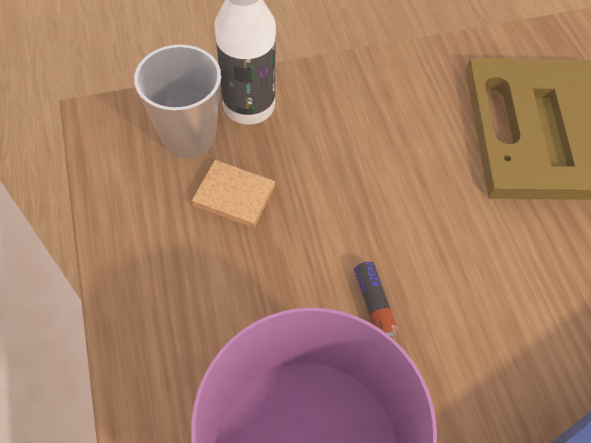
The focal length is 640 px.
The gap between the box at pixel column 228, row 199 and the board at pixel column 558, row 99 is 202mm.
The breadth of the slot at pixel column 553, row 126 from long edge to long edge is 23mm.
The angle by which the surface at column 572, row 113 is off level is 0 degrees.
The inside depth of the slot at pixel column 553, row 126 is 14mm.
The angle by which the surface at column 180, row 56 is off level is 82 degrees.
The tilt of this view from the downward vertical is 29 degrees.
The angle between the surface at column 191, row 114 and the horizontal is 82 degrees.
